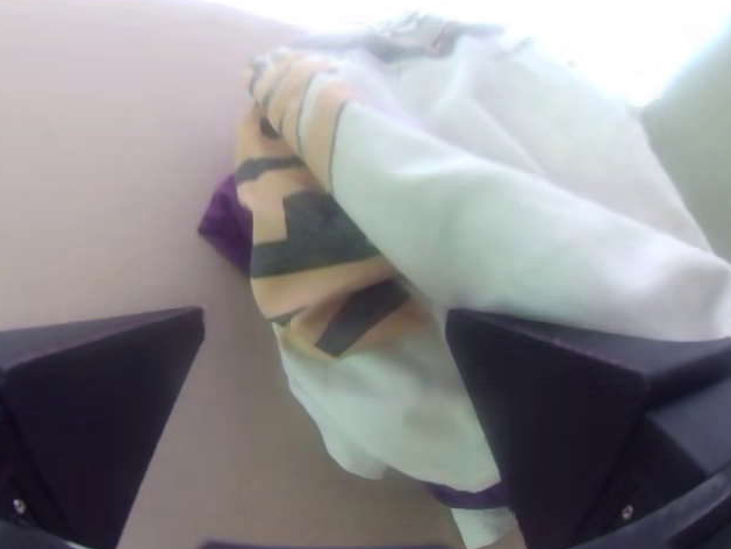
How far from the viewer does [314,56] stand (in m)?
0.136

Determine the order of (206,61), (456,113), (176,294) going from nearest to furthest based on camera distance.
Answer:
(456,113)
(176,294)
(206,61)

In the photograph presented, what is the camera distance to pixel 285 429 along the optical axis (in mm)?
185

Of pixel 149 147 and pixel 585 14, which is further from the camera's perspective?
pixel 585 14

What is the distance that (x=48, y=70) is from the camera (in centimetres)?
20.5

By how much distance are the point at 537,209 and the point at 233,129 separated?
0.726 ft

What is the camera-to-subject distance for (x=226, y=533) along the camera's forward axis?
0.500 feet

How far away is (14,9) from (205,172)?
310 millimetres

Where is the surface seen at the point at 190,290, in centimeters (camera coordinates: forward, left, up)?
(19.5, 9.1, -1.0)

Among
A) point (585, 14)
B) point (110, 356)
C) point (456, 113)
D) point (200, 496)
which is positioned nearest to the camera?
point (110, 356)

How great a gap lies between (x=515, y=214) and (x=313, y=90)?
0.259ft

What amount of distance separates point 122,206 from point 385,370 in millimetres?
173

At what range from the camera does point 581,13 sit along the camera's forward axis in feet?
1.380

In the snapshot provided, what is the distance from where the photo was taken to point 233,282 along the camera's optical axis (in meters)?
0.206

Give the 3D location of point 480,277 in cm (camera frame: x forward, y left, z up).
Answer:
(9.7, -2.9, -0.1)

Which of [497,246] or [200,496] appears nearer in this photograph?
[497,246]

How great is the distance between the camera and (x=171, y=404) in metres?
0.088

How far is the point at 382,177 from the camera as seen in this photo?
106mm

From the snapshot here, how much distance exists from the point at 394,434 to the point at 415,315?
43 millimetres

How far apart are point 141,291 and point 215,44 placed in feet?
0.726

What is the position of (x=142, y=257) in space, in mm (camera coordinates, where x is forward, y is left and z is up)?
(190, 119, 6)

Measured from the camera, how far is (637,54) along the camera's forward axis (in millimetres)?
446

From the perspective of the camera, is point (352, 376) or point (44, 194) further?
point (44, 194)
